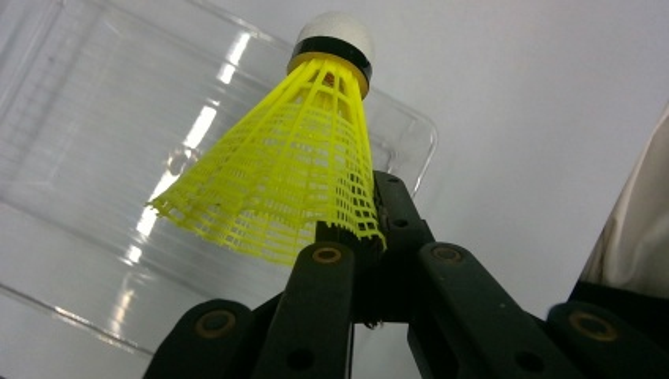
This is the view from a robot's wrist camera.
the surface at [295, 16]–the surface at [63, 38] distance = 15.4 cm
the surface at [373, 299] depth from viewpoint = 8.1 cm
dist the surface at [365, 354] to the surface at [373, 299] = 18.5 cm
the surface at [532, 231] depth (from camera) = 24.8 cm
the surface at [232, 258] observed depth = 23.5 cm
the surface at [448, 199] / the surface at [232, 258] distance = 15.7 cm
